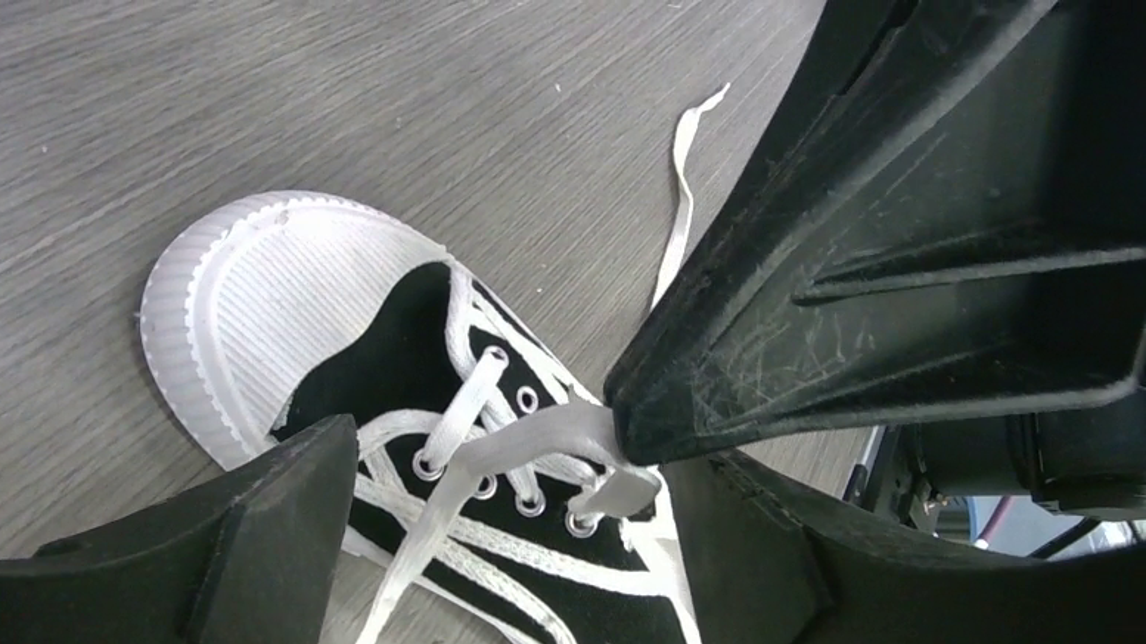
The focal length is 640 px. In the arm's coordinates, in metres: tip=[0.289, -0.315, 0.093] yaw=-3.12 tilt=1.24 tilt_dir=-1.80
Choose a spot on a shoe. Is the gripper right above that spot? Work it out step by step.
Shoe: pixel (314, 317)
Spot straight below the gripper: (507, 433)
Error right in the image ≈ -0.036 m
Error up in the image ≈ 0.033 m
Image right, in the arm's axes = (cos(yaw), sin(yaw)) = (cos(-3.12), sin(-3.12)) = (-1.000, -0.022)
Image up, in the arm's axes = (-sin(yaw), cos(yaw)) = (0.022, -1.000)
Move = error right × image right + error up × image up = -0.036 × (-1.000, -0.022) + 0.033 × (0.022, -1.000) = (0.037, -0.032) m
New position = tip + move = (0.289, -0.315) + (0.037, -0.032) = (0.326, -0.347) m
Length of the move = √(0.037² + (-0.032)²) = 0.049 m
Lined up (within 0.02 m)? 0.049 ≥ 0.02, so no
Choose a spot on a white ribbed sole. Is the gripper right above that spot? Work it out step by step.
White ribbed sole: pixel (183, 347)
Spot straight below the gripper: (507, 433)
Error right in the image ≈ -0.066 m
Error up in the image ≈ 0.021 m
Image right, in the arm's axes = (cos(yaw), sin(yaw)) = (cos(-3.12), sin(-3.12)) = (-1.000, -0.022)
Image up, in the arm's axes = (-sin(yaw), cos(yaw)) = (0.022, -1.000)
Move = error right × image right + error up × image up = -0.066 × (-1.000, -0.022) + 0.021 × (0.022, -1.000) = (0.066, -0.020) m
New position = tip + move = (0.289, -0.315) + (0.066, -0.020) = (0.355, -0.335) m
Length of the move = √(0.066² + (-0.020)²) = 0.069 m
Lined up (within 0.02 m)? 0.069 ≥ 0.02, so no
